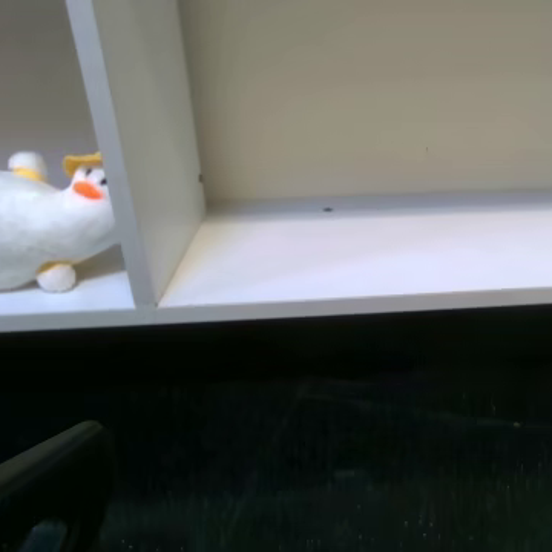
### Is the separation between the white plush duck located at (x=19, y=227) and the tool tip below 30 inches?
yes

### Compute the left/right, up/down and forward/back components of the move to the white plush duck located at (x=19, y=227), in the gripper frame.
8.1 inches left; 1.6 inches down; 8.0 inches forward

